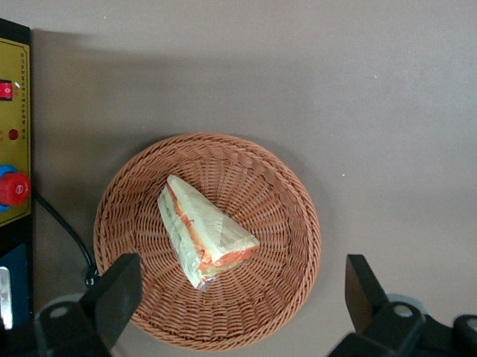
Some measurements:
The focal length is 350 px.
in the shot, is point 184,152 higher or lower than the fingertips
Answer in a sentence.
In the shot, point 184,152 appears higher than the fingertips.
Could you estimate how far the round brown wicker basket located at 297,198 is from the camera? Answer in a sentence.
Along the camera's viewing axis, the round brown wicker basket located at 297,198 is 17.3 inches out.
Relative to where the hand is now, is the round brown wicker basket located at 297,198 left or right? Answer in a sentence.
In this image, the round brown wicker basket located at 297,198 sits on the gripper's right.
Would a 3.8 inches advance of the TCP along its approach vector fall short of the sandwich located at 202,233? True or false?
true
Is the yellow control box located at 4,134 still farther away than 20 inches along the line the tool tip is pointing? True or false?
false
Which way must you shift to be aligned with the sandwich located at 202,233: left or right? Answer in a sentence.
Compared with the jaws, the sandwich located at 202,233 is off to the left.
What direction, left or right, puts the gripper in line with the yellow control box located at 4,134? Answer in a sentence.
Horizontally, the yellow control box located at 4,134 is offset from the gripper to the left.
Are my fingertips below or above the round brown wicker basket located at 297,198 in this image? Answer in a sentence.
The fingertips appear below the round brown wicker basket located at 297,198 in the image.
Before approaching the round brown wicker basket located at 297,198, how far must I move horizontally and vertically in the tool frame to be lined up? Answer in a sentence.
To center the round brown wicker basket located at 297,198 on the tool axis, the gripper moves 1.8 inches right and 2.2 inches down.
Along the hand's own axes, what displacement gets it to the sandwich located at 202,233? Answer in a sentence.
Measured from the fingertips in the tool frame, the sandwich located at 202,233 lies 2.5 inches left, 3.1 inches down and 8.5 inches forward.
